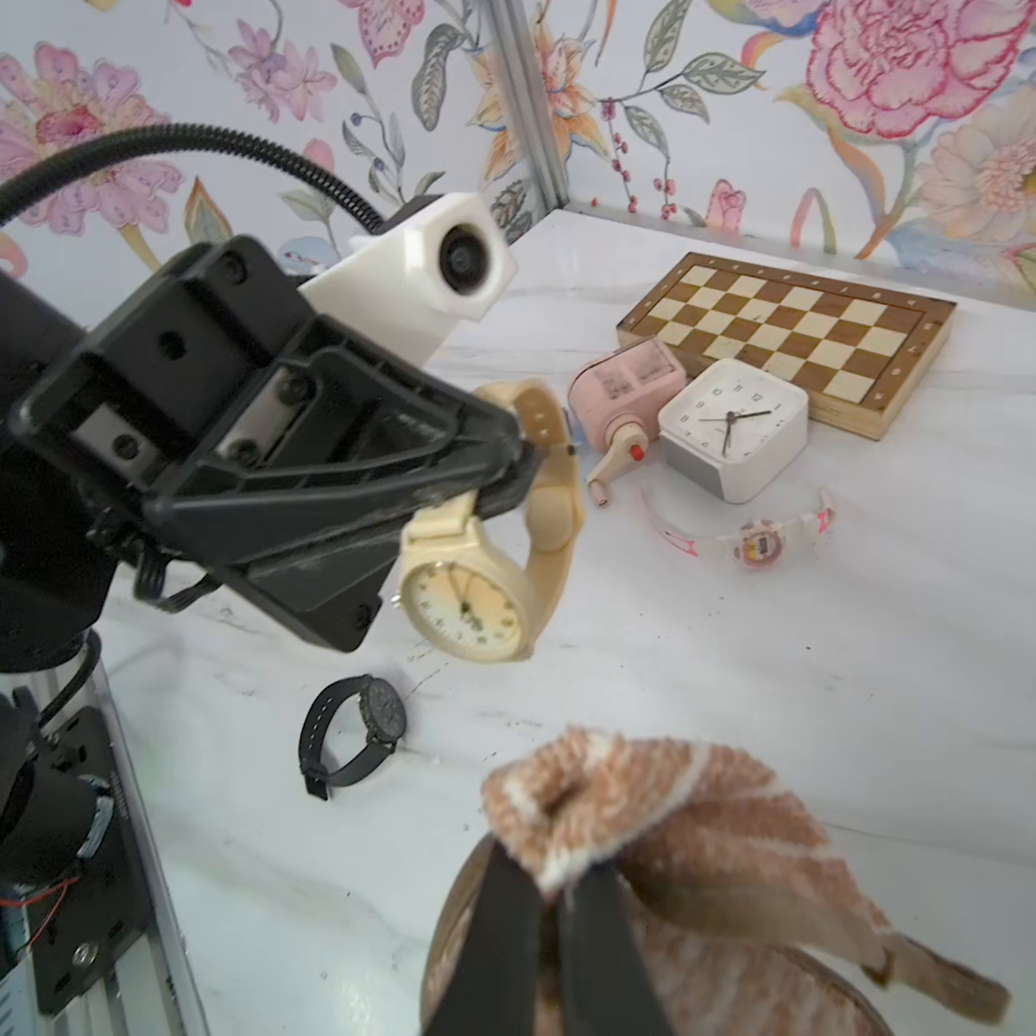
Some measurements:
Q1. For the beige watch at x=478, y=602 and the black watch at x=381, y=703 to be equally far from the camera by moving only the beige watch at x=478, y=602, should the beige watch at x=478, y=602 go away from the camera or toward the camera?
A1. Away from the camera

Q2. If a depth map placed the black watch at x=381, y=703 at the distance where the beige watch at x=478, y=602 really is, would the mapped distance for the black watch at x=381, y=703 be too high or too low?
A2. Too low

